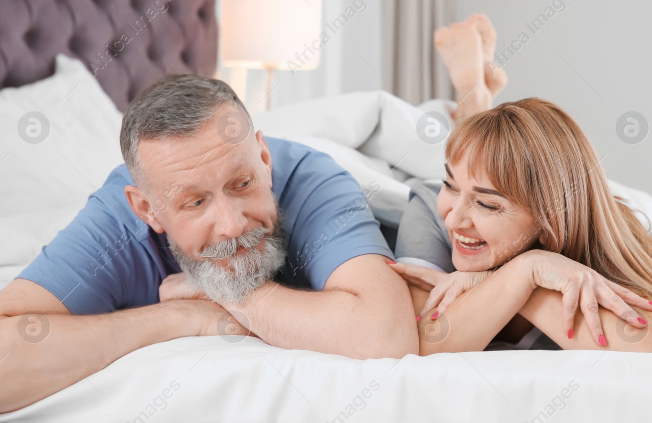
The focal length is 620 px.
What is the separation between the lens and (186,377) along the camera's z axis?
893 millimetres

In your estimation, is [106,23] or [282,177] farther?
[106,23]

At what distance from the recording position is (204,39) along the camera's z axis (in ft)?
8.91

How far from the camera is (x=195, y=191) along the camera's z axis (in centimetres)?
105

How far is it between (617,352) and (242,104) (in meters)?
0.78

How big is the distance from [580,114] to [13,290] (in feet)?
9.12

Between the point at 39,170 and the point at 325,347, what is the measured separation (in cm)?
122

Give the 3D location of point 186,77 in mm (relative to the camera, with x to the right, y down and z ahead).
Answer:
(-266, -256, 1190)

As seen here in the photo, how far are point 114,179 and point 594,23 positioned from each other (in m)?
2.54

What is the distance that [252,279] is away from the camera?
110 cm

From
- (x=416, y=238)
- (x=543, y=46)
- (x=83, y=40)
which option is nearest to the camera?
(x=416, y=238)

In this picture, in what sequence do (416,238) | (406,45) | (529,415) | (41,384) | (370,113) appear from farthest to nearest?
(406,45)
(370,113)
(416,238)
(41,384)
(529,415)

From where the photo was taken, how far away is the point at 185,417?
884mm

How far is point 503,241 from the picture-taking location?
3.45ft

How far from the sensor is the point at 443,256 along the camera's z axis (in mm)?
1200

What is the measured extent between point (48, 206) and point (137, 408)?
1073mm

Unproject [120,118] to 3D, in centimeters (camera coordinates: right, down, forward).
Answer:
(-71, -32, 214)

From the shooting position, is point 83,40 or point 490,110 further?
point 83,40

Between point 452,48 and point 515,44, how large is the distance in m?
0.75

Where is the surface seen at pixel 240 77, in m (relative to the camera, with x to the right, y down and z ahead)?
(-0.45, -0.70, 3.23)

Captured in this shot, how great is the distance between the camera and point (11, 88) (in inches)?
78.0

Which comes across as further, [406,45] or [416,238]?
[406,45]

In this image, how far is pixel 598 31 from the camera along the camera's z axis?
2.95m
